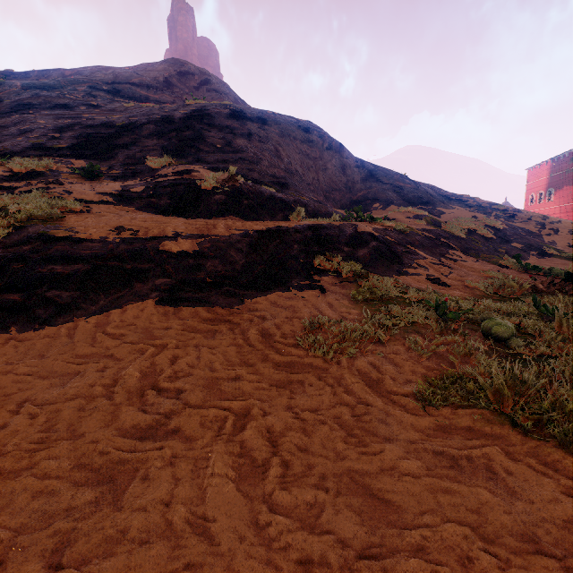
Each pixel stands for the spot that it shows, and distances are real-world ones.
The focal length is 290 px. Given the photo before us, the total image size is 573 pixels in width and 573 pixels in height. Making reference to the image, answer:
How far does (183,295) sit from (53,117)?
1603 cm

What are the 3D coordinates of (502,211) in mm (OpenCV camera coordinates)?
(15483, -5353, 20516)

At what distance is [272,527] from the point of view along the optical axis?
1275 mm

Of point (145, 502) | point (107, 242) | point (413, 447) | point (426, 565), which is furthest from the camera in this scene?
point (107, 242)

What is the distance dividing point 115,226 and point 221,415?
4767 millimetres

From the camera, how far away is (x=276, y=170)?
13.6m

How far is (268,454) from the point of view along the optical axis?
1697mm

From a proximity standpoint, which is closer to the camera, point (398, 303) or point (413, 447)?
point (413, 447)

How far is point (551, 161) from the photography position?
119 feet

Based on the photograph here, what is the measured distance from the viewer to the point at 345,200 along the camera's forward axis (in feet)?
58.5

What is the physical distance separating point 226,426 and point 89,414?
1.00 m

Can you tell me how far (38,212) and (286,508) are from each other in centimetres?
585

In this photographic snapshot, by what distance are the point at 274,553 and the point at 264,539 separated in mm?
77

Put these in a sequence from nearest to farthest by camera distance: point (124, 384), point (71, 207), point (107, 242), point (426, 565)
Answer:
point (426, 565), point (124, 384), point (107, 242), point (71, 207)

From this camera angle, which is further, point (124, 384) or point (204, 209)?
point (204, 209)

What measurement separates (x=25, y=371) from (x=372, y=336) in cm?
342

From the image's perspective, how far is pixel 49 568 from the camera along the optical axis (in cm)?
112

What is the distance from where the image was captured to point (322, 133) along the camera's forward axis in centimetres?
2028

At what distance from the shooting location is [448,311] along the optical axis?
4.29 meters

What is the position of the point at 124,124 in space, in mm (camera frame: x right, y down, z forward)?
(-7174, -7174, 12648)

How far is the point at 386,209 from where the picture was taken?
17062 millimetres

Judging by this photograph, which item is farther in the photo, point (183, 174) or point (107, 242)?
point (183, 174)

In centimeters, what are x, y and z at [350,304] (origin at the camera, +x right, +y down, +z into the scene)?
(102, 29, 457)
